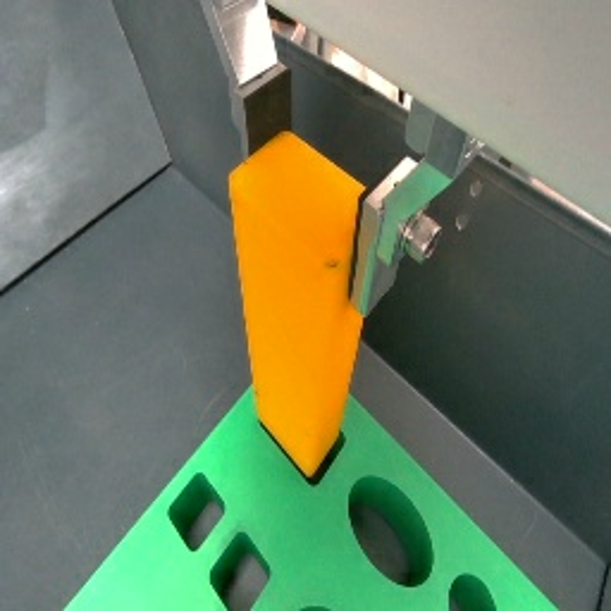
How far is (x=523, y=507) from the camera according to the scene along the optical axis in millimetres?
278

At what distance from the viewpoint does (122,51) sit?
42.0 cm

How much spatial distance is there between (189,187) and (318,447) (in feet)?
0.987

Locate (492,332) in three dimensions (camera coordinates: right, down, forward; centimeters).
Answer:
(13.9, 1.5, 26.5)

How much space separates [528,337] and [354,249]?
183 mm

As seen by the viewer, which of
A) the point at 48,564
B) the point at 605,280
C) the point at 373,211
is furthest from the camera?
the point at 48,564

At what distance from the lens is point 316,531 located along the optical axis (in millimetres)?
222

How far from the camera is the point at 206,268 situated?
377 mm

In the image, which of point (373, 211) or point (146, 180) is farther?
point (146, 180)

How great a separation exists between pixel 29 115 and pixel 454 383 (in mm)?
447

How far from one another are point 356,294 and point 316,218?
1.02 inches

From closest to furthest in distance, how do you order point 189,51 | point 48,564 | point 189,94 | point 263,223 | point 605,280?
1. point 263,223
2. point 605,280
3. point 48,564
4. point 189,51
5. point 189,94

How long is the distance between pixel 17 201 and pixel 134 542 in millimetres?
297

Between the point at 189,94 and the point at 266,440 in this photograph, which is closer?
the point at 266,440

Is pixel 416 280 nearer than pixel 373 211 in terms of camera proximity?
No

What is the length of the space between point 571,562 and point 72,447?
0.377 metres

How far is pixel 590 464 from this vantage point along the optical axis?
24.9cm

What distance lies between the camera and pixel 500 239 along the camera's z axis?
0.799ft

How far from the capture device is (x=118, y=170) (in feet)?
1.352

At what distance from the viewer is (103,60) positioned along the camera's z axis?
409 millimetres

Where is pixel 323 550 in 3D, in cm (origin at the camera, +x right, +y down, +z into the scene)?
(1.5, 10.8, 21.7)

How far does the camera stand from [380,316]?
322mm

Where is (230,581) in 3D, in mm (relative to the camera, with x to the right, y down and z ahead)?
(-46, 139, 248)
